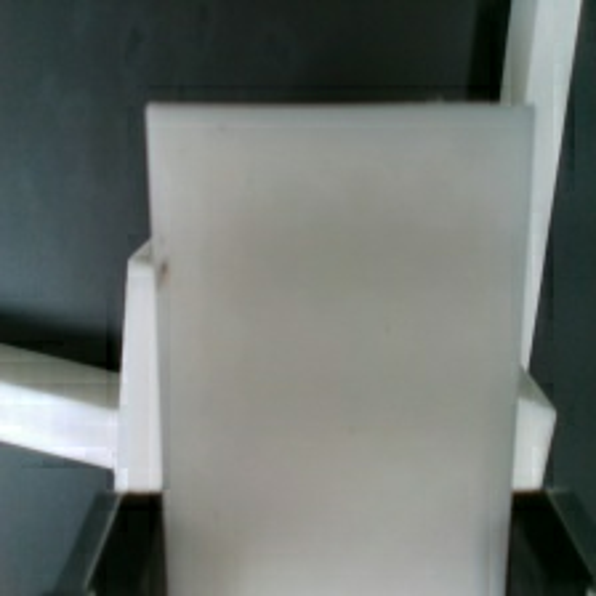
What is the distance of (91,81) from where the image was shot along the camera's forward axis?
23.5 centimetres

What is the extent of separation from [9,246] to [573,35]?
1.016 ft

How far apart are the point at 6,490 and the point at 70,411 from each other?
0.083 metres

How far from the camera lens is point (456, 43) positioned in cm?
22.9

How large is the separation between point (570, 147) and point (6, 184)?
12.63 inches

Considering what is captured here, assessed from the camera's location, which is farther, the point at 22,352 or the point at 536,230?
the point at 22,352

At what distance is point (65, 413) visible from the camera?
23.1cm

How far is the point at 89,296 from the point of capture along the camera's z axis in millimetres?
251

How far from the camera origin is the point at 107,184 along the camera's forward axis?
0.243 meters

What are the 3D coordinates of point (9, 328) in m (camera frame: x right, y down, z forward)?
(-0.177, 0.012, 0.254)

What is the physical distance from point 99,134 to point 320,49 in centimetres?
12.8

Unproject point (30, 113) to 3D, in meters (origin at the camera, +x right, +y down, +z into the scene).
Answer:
(-0.153, -0.057, 0.238)

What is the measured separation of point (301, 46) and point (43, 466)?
21.6 centimetres

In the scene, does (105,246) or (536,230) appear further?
(105,246)

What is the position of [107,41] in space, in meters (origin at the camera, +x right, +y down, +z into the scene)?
(-0.107, -0.078, 0.232)

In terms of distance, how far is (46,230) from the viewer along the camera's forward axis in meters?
0.247

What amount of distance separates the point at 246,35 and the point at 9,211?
15.0 cm

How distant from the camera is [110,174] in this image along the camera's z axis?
9.53 inches

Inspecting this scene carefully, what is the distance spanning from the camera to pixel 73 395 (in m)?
0.233

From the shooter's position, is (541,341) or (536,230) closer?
(536,230)

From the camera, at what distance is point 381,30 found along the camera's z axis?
0.230 metres
